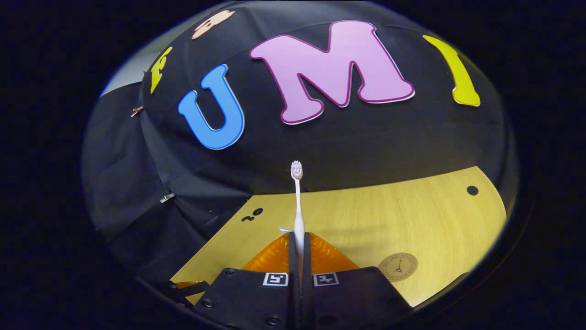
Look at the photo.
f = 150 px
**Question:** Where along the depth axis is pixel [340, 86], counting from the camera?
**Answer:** 29.5 centimetres.

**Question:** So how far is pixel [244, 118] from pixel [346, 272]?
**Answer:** About 47.7 centimetres.

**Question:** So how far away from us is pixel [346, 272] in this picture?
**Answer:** Looks like 6.4 centimetres.

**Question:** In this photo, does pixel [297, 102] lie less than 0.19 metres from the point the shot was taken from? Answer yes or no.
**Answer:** No.

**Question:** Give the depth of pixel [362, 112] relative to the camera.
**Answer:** About 32.7 centimetres from the camera.

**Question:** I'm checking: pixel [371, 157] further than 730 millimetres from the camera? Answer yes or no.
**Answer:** No.

